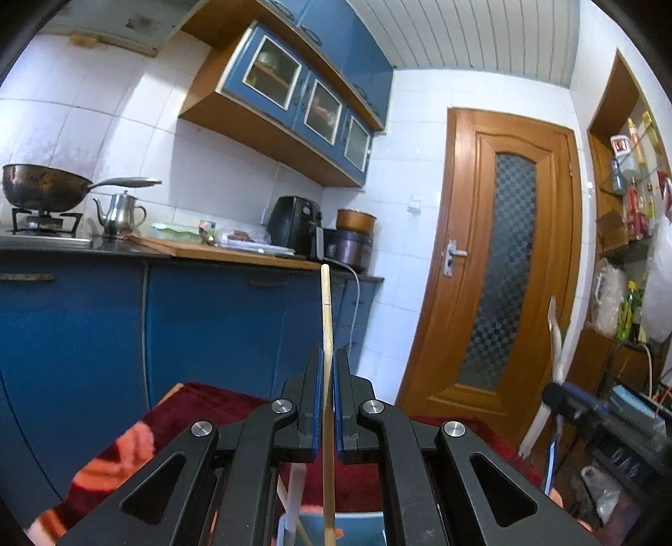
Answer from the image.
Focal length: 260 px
how far between pixel [261, 213] and pixel [206, 150]
[centimeters]
=> Close to 46 cm.
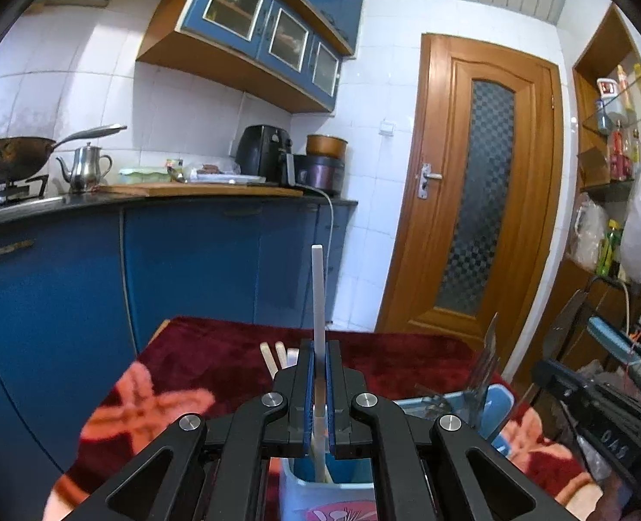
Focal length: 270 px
how far between pixel [376, 451] and pixel [147, 282]
[centimeters]
=> Close to 62 cm.
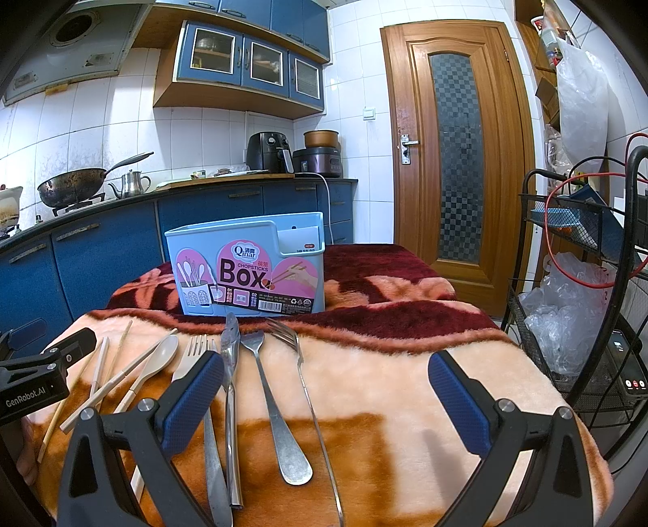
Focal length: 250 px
how far between pixel [484, 126] and pixel [467, 118]
[centimeters]
=> Close to 11 cm.
